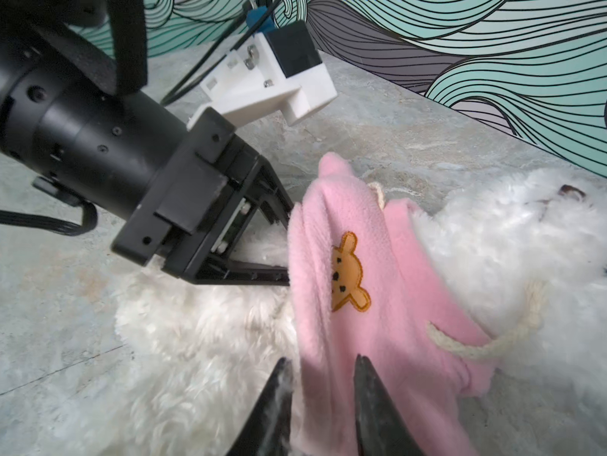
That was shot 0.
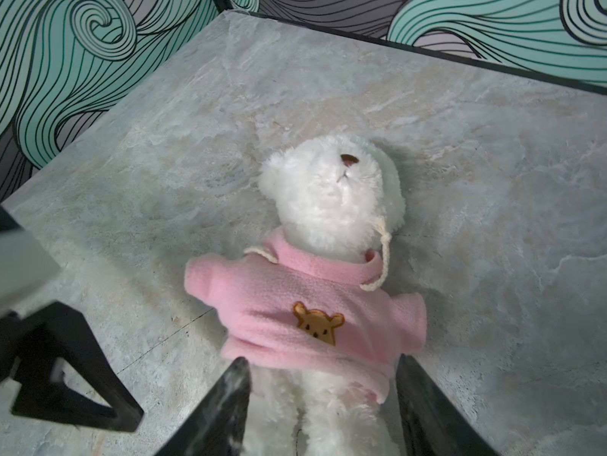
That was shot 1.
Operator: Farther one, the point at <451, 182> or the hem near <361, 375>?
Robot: The point at <451, 182>
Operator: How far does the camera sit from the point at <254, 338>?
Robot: 15.8 cm
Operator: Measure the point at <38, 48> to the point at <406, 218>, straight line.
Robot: 68.1 cm
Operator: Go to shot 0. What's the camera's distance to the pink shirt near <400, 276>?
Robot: 13.9 cm
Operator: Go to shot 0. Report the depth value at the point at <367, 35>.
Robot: 48.1 cm
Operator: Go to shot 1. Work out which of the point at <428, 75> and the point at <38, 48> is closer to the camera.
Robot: The point at <428, 75>
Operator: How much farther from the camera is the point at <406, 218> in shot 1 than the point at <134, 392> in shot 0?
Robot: 9.9 cm
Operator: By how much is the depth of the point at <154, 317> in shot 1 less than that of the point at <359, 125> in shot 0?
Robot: 5.2 cm
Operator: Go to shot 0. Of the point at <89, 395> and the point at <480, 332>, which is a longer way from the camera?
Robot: The point at <89, 395>
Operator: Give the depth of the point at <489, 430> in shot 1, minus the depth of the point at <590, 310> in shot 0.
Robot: 8.0 cm
